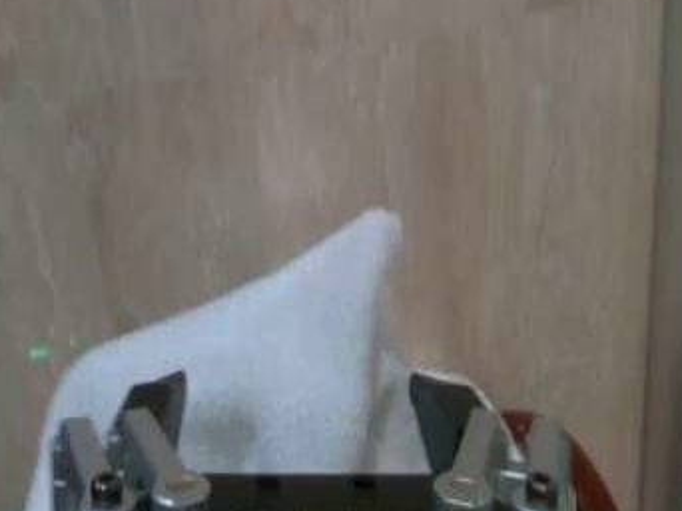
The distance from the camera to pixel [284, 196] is 389 mm.
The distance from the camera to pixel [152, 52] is 354 mm.
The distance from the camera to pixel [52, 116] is 352 mm.
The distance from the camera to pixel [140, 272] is 384 mm.
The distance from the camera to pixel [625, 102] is 412 mm.
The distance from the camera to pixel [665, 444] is 446 mm.
